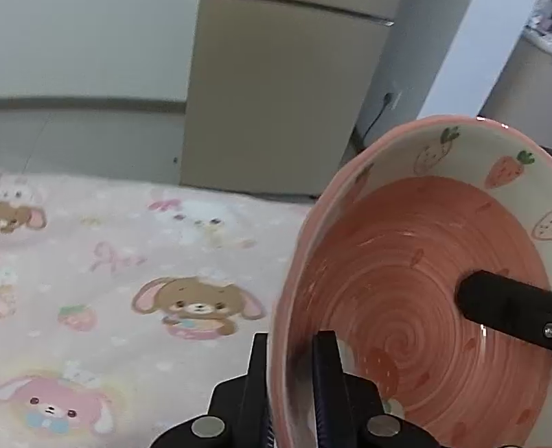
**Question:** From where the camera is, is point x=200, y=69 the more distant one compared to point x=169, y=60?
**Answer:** nope

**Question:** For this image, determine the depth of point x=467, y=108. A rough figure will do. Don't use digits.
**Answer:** four feet

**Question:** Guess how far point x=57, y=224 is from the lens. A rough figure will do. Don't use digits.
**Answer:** one foot

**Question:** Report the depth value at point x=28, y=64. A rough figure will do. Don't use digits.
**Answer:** five feet

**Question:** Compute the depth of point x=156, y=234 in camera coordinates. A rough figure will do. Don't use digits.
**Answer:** one foot

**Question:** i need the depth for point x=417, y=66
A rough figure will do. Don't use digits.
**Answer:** five feet

